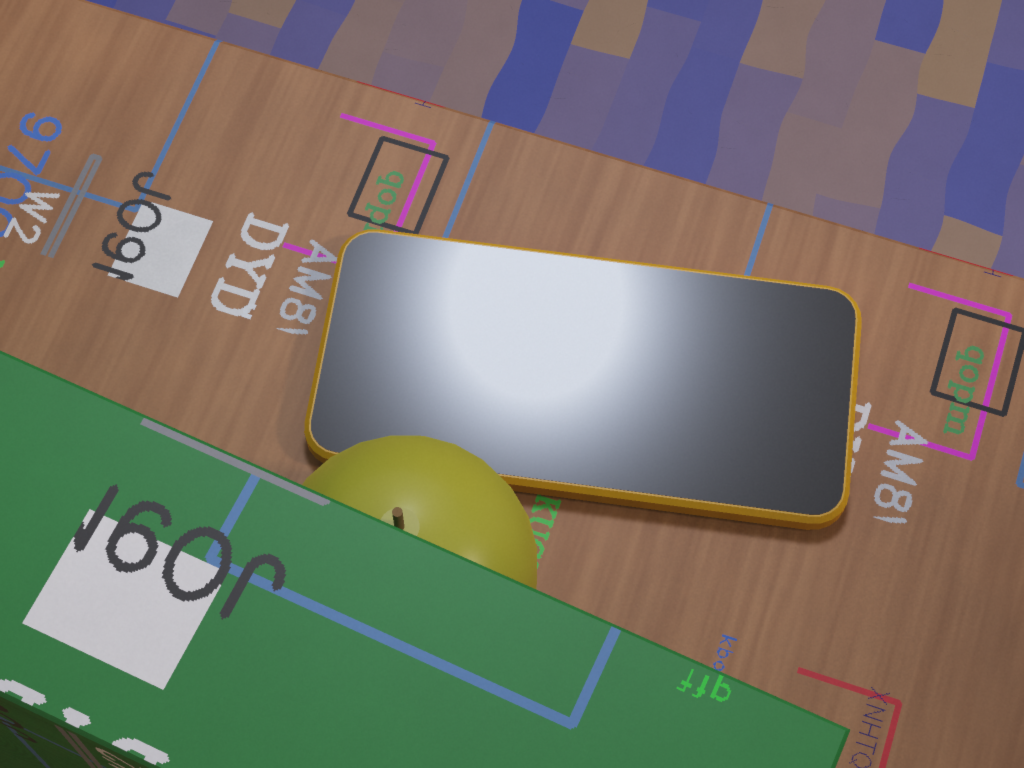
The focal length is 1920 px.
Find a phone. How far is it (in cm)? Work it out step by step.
Position in the image: (595, 375)
Endpoints: (320, 342), (854, 412)
Apparent size = √((854 - 320)² + (412 - 342)²) = 539 px
Actual size ≈ 15.2 cm
Distance = focal length × actual size / apparent size = 1920 × 15.2 / 539 = 54.1 cm
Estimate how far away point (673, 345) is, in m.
0.545
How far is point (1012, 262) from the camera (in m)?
1.568
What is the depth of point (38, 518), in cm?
34.3
